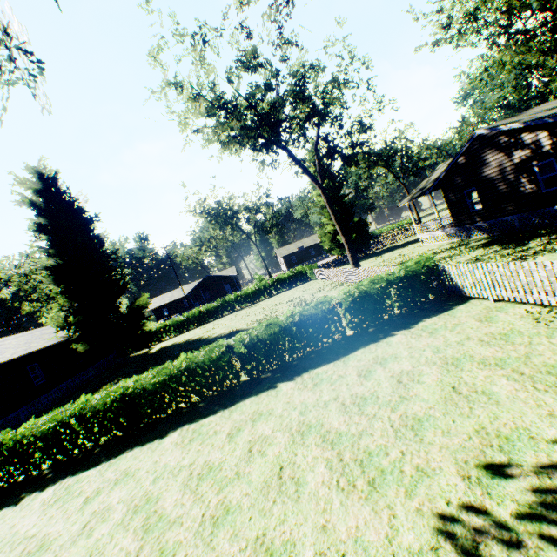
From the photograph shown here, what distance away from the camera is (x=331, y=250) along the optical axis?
36969 mm

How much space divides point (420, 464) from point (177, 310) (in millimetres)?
64895

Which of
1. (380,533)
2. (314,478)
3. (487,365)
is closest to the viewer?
(380,533)

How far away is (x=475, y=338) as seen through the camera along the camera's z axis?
7.48 m

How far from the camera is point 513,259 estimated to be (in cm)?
1259

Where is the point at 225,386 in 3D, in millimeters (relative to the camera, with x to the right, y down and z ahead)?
(-1976, 4067, 10453)

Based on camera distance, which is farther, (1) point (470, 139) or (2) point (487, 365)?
(1) point (470, 139)

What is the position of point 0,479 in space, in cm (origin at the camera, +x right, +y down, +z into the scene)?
(-955, 692, 956)

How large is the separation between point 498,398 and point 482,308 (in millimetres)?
4774

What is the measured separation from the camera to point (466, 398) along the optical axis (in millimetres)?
5531

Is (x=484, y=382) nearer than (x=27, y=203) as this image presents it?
Yes

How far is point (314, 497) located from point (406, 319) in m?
7.64

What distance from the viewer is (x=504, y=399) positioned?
16.9 feet

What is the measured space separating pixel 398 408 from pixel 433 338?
3.35 meters

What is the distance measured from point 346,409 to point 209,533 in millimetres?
3628

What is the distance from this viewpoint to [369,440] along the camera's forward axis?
5449 mm

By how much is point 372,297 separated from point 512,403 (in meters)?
6.06

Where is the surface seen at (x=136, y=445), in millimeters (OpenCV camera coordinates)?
(-4742, 5554, 9281)

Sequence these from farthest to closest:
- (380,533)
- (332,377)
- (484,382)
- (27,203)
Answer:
(27,203)
(332,377)
(484,382)
(380,533)

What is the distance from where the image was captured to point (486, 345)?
6.97m

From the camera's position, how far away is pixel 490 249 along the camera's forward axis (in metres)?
15.9

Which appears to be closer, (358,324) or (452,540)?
(452,540)

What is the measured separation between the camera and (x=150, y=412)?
33.0 ft
